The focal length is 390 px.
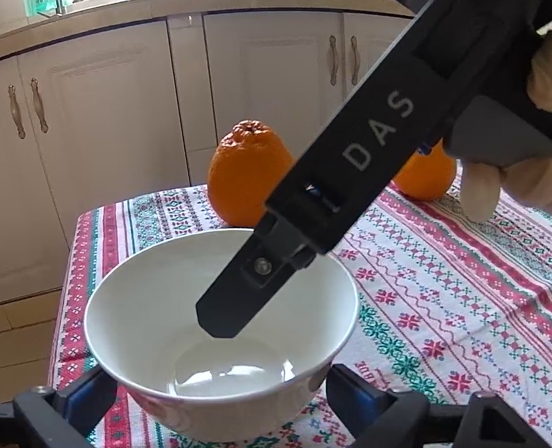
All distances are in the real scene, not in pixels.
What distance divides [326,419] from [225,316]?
94 mm

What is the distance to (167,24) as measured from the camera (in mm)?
807

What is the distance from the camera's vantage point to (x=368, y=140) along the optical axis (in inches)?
2.99

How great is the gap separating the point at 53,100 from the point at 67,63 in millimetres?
95

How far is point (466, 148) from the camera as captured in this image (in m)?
0.119

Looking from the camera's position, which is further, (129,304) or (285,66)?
(285,66)

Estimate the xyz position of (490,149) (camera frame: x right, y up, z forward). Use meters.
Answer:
(0.074, 0.027, 0.118)

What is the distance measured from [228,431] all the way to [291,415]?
0.073 feet

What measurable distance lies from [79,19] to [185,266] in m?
0.799

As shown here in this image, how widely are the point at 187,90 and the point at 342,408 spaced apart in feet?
2.958

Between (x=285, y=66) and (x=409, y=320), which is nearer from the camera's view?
(x=409, y=320)

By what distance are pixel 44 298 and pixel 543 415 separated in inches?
45.46

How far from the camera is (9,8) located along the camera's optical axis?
0.955 meters

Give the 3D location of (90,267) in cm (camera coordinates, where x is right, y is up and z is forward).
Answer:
(-14.9, -3.3, 28.8)

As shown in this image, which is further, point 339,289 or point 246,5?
point 246,5

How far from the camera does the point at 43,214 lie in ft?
2.888

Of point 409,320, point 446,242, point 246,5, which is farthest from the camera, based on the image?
point 246,5

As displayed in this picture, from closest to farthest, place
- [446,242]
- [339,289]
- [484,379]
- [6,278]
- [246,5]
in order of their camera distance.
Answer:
[339,289] → [484,379] → [446,242] → [246,5] → [6,278]

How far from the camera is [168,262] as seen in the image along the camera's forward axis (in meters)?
0.182

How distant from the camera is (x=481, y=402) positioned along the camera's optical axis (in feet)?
0.269

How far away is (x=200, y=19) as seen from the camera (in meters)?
0.828

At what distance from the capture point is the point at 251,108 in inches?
38.46

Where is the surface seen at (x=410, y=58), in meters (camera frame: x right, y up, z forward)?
(0.029, 0.035, 0.074)
